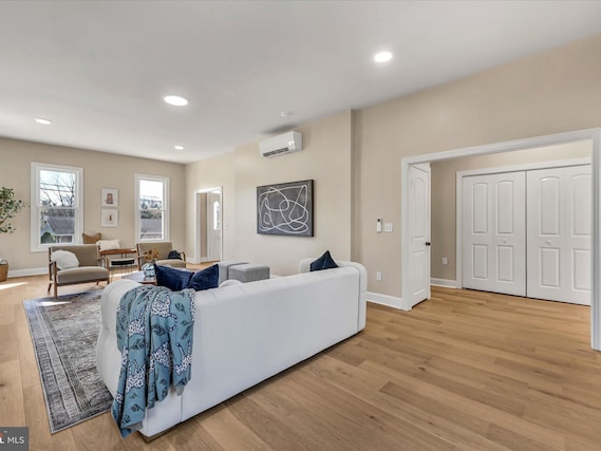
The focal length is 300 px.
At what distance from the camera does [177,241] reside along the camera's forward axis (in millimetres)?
7849

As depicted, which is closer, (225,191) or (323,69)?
(323,69)

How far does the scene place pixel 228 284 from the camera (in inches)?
79.1

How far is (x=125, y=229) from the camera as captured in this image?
272 inches

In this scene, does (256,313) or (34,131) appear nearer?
(256,313)

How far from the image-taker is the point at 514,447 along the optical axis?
1529mm

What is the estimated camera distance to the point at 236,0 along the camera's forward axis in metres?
2.07

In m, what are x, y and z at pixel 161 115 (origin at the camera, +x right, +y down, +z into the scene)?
(-2.05, -1.61, 4.29)

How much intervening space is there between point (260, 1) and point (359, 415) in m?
2.80

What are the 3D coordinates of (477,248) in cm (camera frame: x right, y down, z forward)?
(286, 38, 485)

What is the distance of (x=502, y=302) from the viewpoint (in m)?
4.18

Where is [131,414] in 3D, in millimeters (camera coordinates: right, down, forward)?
(-805, 898, 1384)

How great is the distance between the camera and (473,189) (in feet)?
16.0

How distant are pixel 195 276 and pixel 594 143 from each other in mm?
3425

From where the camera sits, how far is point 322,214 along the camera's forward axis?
14.8 feet

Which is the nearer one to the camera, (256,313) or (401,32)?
(256,313)

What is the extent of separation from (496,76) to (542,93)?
0.45m

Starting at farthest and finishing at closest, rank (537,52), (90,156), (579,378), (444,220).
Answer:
(90,156) > (444,220) > (537,52) > (579,378)

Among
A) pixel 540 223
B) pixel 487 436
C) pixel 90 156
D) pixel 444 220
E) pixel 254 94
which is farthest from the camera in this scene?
pixel 90 156

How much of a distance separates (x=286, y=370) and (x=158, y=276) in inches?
46.8

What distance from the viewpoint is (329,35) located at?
248 centimetres

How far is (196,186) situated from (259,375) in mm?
6463

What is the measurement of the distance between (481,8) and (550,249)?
359 centimetres
